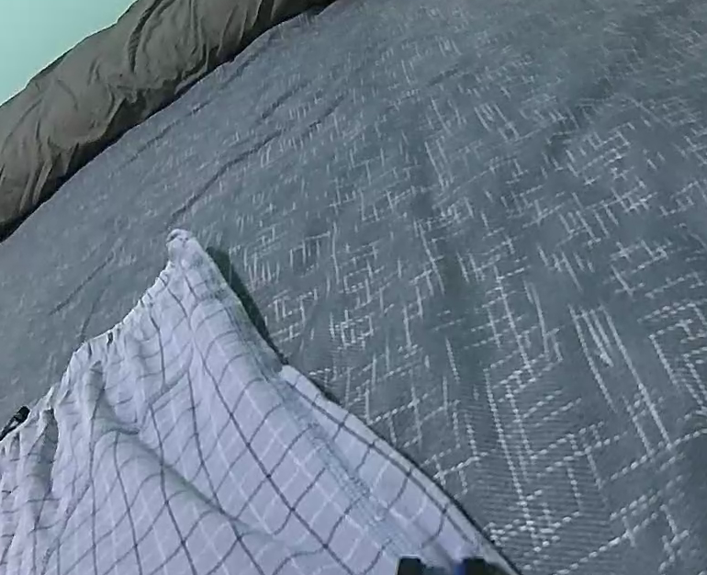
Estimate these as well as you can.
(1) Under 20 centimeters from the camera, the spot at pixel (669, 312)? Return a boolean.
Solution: true
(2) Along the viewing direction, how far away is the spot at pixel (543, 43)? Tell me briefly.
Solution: Its depth is about 27.1 centimeters.
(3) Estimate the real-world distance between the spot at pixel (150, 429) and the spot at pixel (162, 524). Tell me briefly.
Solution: It comes to 4.7 centimeters.
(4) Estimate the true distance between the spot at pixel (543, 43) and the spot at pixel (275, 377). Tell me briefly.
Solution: Around 22.4 centimeters, point to point.
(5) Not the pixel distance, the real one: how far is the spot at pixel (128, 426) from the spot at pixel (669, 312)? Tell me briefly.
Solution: Around 18.4 centimeters, point to point.
